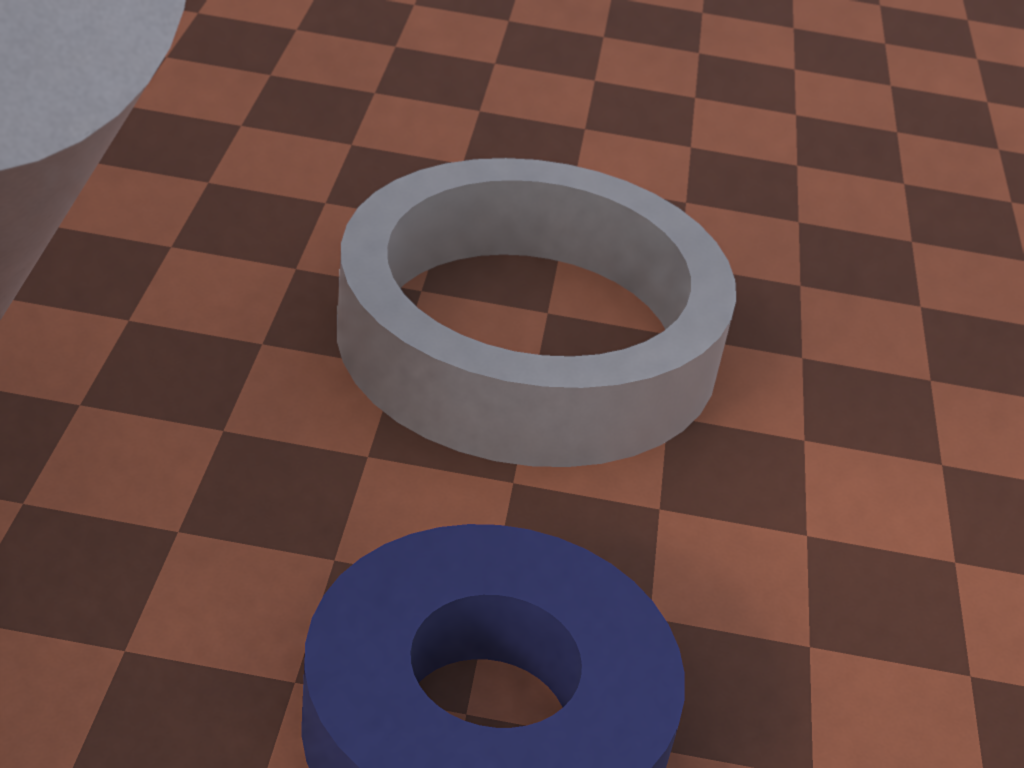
### Estimate the distance from the camera to the surface at column 230, row 191.
[A] 55.6 inches
[B] 30.6 inches
[C] 101.2 inches
[D] 16.8 inches
[D] 16.8 inches

### Is the surface at column 16, row 163 nearer to the point the photo was taken from than the surface at column 27, row 371?
[A] Yes
[B] No
[A] Yes

### distance from camera to the surface at column 676, row 233?
[A] 7.2 inches
[B] 1.6 inches
[C] 3.4 inches
[D] 15.5 inches
[D] 15.5 inches

### Depth of the surface at column 495, row 350 from the viewer?
[A] 3.4 inches
[B] 1.7 inches
[C] 6.8 inches
[D] 13.6 inches
[D] 13.6 inches

### the surface at column 792, row 714 or the surface at column 978, row 313 nearer to camera
[A] the surface at column 792, row 714
[B] the surface at column 978, row 313
[A] the surface at column 792, row 714

